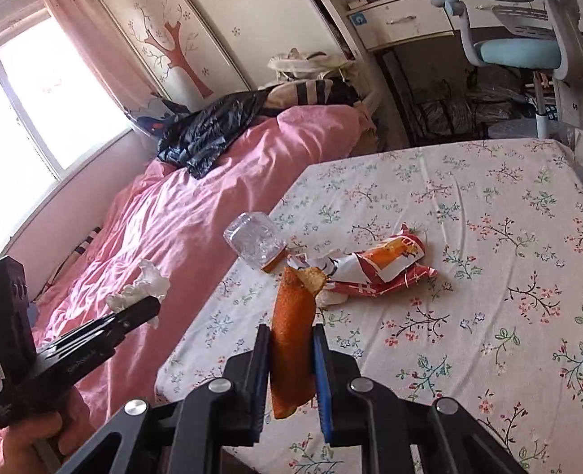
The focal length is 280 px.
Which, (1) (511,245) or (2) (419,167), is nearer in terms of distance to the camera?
(1) (511,245)

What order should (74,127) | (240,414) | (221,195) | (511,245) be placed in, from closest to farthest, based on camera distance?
1. (240,414)
2. (511,245)
3. (221,195)
4. (74,127)

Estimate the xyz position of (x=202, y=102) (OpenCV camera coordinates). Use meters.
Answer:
(-0.548, -0.853, 1.522)

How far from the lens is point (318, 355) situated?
3.59 inches

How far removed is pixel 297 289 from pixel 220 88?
5.345ft

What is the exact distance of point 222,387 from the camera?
0.071 m

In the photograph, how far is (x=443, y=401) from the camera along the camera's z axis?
0.059m

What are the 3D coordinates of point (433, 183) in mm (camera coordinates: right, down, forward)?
(193, -77, 338)

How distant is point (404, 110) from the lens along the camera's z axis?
122.8cm

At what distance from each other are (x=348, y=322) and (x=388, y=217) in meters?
0.154

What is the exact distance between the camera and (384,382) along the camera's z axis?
0.594 feet

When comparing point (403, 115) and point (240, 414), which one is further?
point (403, 115)

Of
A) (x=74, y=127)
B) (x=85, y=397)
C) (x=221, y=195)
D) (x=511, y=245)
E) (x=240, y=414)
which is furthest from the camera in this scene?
(x=74, y=127)

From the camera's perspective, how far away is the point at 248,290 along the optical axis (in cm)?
35.3

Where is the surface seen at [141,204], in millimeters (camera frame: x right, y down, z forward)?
(-613, -149, 1013)

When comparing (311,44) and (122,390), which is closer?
(122,390)

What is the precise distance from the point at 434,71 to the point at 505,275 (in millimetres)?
1600

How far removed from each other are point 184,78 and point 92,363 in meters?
1.774

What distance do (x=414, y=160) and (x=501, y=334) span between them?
1.043ft

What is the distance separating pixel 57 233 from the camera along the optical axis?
42.96 inches

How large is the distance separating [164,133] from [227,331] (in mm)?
1339

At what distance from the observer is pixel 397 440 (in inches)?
1.85

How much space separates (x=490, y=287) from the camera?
191 mm
